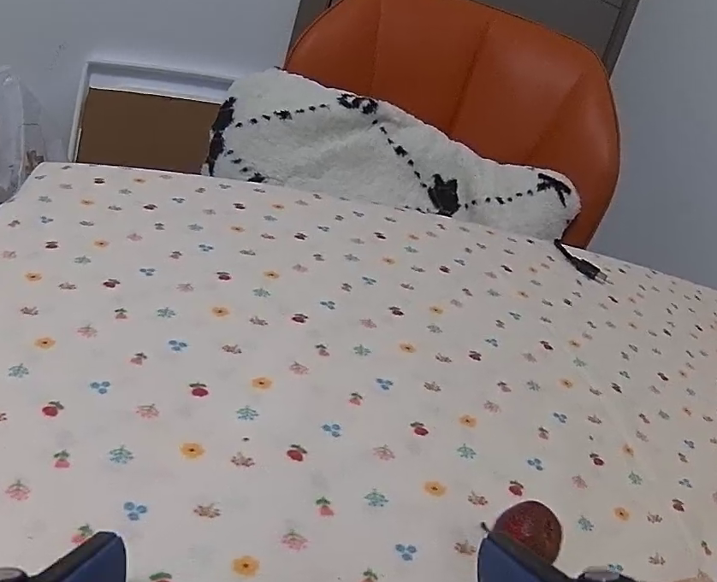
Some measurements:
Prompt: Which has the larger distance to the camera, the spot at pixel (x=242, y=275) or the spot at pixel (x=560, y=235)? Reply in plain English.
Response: Farther: the spot at pixel (x=560, y=235)

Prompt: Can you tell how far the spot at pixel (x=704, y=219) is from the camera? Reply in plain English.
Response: Its depth is about 128.9 cm.

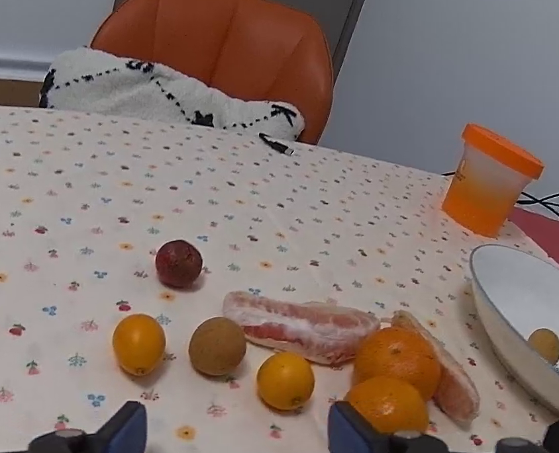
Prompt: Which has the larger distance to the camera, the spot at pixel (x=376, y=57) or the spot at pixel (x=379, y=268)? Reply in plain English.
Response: Farther: the spot at pixel (x=376, y=57)

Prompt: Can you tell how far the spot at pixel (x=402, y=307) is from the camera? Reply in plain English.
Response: Its depth is about 32.3 cm.

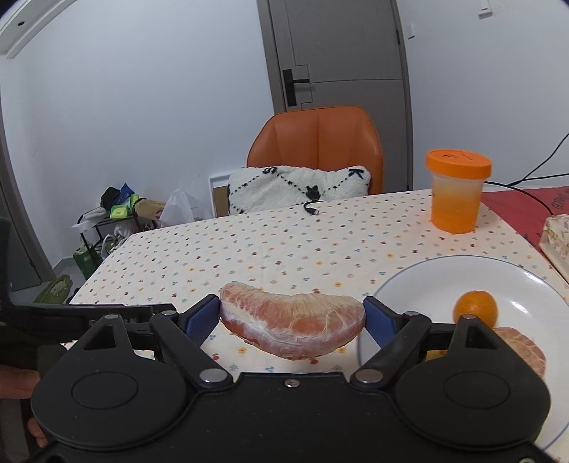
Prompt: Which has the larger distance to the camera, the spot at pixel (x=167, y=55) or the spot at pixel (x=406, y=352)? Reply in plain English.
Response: Farther: the spot at pixel (x=167, y=55)

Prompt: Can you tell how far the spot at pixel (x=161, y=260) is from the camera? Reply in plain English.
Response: Its depth is about 38.9 cm.

